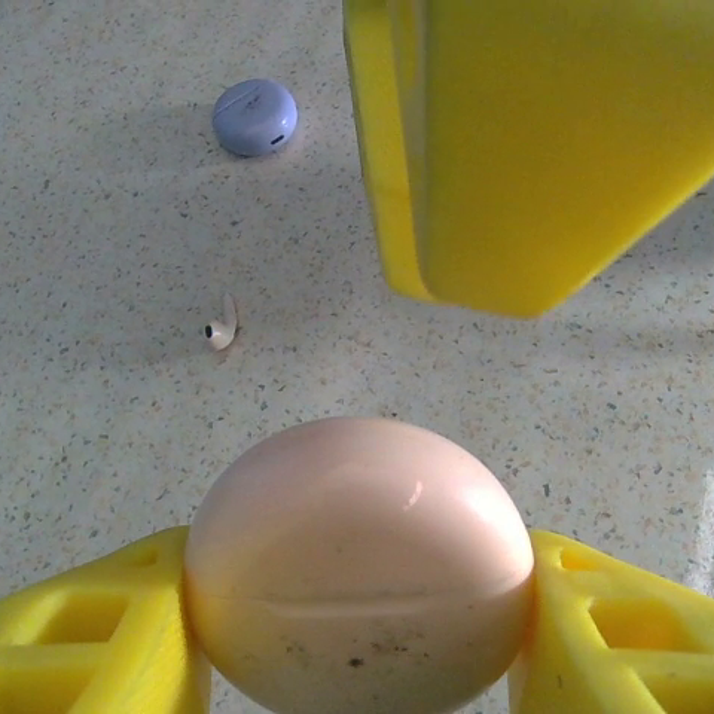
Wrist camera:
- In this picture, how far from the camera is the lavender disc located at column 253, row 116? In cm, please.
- I'd estimate 33 cm.
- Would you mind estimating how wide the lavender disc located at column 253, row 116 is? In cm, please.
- About 5 cm, judging by the image.
